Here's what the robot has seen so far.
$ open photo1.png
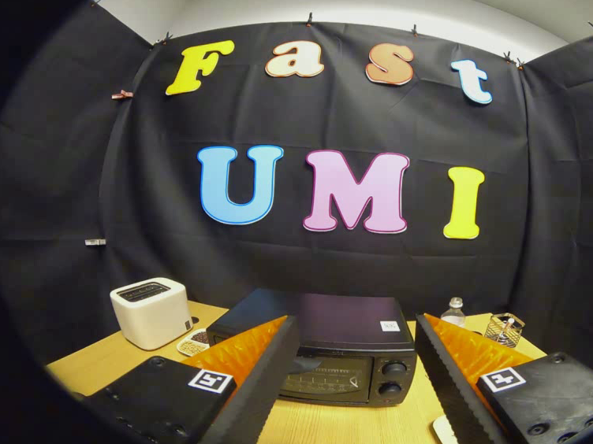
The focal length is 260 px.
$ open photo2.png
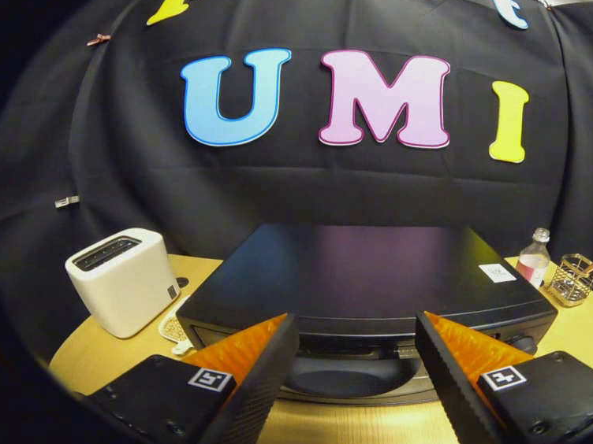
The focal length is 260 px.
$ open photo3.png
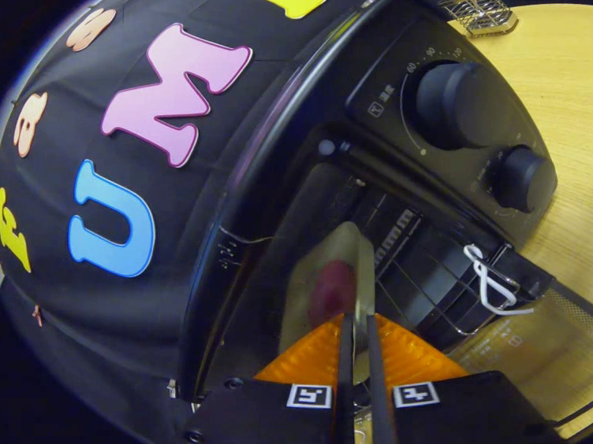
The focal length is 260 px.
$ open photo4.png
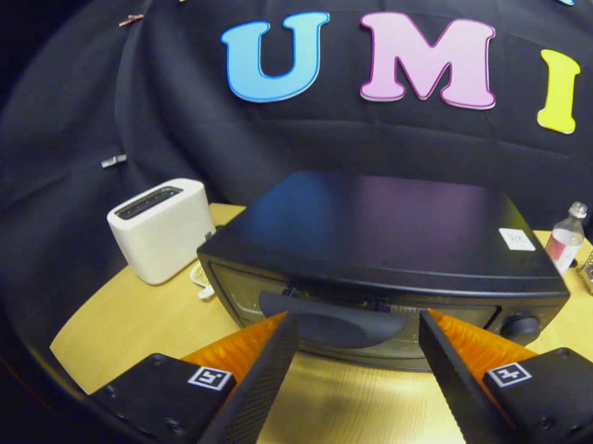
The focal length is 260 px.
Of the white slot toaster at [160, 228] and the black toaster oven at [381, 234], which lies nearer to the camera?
The black toaster oven is the nearer one.
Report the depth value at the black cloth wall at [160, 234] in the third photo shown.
Roughly 634 mm from the viewpoint.
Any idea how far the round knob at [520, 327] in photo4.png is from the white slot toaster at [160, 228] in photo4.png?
Straight line: 529 mm.
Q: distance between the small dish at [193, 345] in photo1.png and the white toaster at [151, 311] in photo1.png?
Somewhere around 145 mm.
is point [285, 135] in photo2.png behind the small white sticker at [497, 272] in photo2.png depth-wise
Yes
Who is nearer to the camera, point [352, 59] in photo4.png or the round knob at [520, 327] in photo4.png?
the round knob at [520, 327] in photo4.png
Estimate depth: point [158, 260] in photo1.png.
The depth is 953 mm.
